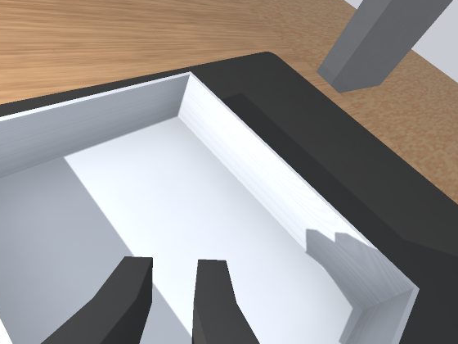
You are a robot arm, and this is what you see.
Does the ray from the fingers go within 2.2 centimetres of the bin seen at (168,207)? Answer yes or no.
no
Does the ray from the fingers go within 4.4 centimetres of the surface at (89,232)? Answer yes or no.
no
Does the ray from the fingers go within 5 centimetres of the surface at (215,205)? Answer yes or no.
yes
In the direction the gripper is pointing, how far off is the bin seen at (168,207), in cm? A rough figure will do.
13 centimetres
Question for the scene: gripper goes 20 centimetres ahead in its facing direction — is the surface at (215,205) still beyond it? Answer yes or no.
no
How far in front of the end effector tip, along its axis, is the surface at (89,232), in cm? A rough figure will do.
10 centimetres
